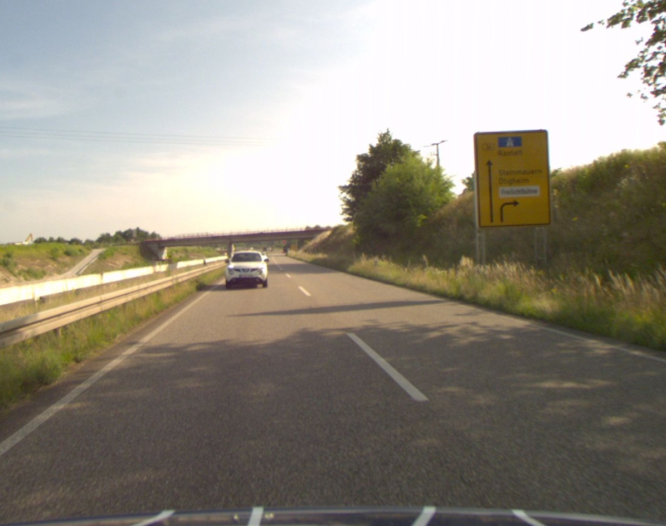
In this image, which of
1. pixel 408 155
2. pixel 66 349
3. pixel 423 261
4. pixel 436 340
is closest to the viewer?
pixel 66 349

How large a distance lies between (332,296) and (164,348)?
9.53 m

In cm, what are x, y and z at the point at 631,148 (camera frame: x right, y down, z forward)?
(1136, -448, 2178)

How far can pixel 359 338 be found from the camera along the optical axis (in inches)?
375

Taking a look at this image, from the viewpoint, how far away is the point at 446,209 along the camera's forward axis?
3943 centimetres

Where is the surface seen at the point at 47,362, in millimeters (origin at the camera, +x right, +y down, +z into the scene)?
(-4080, 1420, 6701)

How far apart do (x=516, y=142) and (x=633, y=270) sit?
517 centimetres

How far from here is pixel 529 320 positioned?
1138 centimetres

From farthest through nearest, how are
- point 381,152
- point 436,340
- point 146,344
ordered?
point 381,152 → point 436,340 → point 146,344

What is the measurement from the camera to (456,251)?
26.9m

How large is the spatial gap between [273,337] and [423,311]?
16.6ft

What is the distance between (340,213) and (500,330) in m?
51.3

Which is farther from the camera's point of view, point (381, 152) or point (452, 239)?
point (381, 152)

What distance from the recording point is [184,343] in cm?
902

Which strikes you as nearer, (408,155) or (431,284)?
(431,284)

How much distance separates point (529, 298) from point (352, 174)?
45.0m

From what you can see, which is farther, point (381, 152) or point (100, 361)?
point (381, 152)

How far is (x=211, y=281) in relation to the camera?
82.6ft

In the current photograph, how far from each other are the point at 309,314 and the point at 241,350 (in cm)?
467

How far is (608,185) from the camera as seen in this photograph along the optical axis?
2161 centimetres

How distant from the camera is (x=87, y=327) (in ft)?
28.9

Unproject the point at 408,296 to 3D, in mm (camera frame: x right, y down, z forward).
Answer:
(2330, 1120, 17551)

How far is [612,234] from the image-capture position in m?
16.5
